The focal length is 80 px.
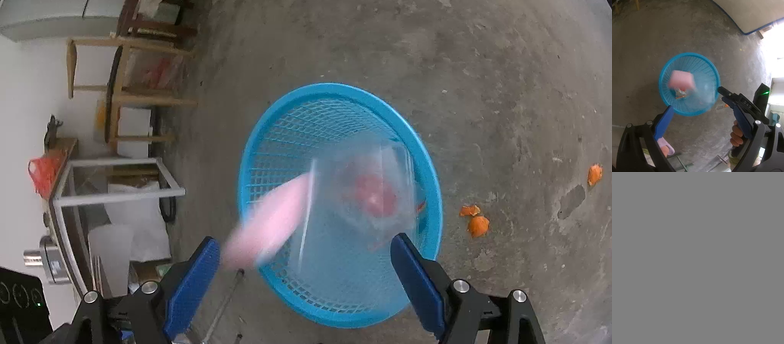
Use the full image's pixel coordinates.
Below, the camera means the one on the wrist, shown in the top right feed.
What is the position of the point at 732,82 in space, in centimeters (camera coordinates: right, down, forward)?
(29.7, -3.0, 65.4)

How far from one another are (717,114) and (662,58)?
571 mm

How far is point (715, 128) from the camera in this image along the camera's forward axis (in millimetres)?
597

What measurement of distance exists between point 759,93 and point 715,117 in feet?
1.594

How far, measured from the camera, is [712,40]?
591 mm

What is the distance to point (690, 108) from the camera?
0.343m

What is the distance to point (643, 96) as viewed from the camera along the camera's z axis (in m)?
0.429

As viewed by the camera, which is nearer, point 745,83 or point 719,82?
point 719,82

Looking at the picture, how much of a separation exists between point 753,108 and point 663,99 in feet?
0.947

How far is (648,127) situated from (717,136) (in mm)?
706

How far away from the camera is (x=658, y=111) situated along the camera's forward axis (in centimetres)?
46.2

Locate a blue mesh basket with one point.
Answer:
[689,54]

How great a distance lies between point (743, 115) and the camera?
89mm

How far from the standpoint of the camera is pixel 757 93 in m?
0.170

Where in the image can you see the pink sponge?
(681, 80)

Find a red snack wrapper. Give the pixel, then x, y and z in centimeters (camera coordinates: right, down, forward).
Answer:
[680,93], at (-10.0, 4.3, 45.7)

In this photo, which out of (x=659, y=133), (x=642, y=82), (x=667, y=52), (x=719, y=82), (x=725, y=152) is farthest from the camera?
(x=725, y=152)

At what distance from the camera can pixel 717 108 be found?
0.601 metres

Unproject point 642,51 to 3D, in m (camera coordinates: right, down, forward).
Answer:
(-0.382, -0.228, 0.420)

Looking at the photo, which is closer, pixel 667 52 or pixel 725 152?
pixel 667 52
